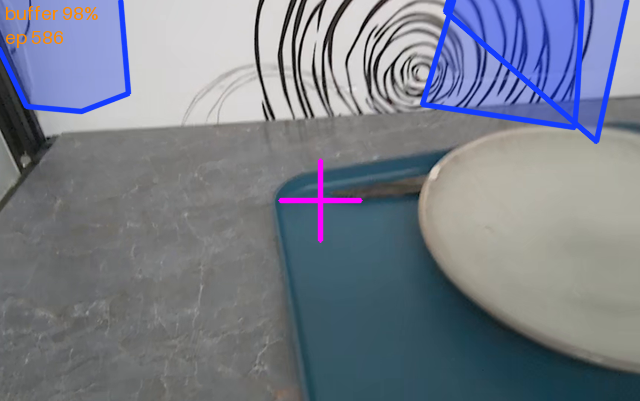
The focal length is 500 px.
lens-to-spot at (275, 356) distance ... 288 millimeters.
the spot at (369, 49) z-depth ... 505 millimeters.
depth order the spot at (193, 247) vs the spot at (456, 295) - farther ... The spot at (193, 247).
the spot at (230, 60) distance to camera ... 508 millimeters.
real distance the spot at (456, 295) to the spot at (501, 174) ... 107 millimeters.
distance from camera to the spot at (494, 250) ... 325 millimeters.
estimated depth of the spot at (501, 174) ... 377 millimeters.
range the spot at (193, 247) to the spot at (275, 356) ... 112 millimeters.
